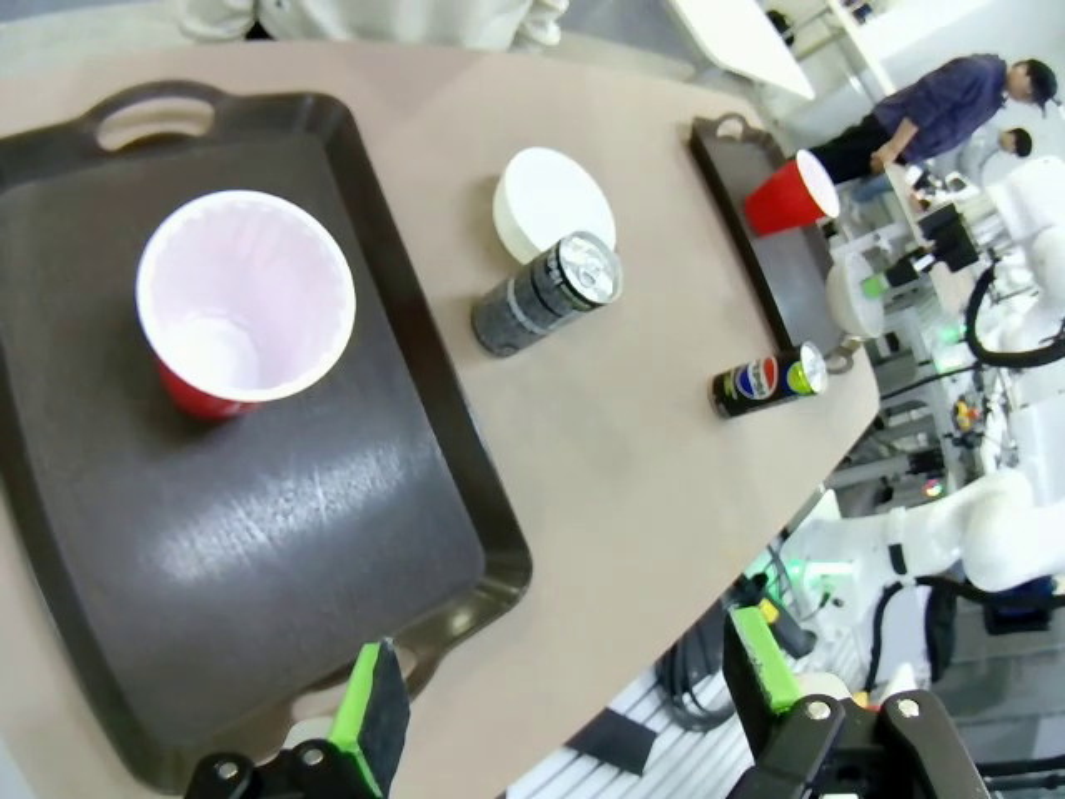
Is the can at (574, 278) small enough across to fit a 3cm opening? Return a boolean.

False

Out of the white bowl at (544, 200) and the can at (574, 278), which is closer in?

The can.

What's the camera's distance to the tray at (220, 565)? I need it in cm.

The tray at (220, 565) sits about 29.5cm away.

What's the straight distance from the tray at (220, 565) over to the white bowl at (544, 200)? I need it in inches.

Approximately 13.8in.

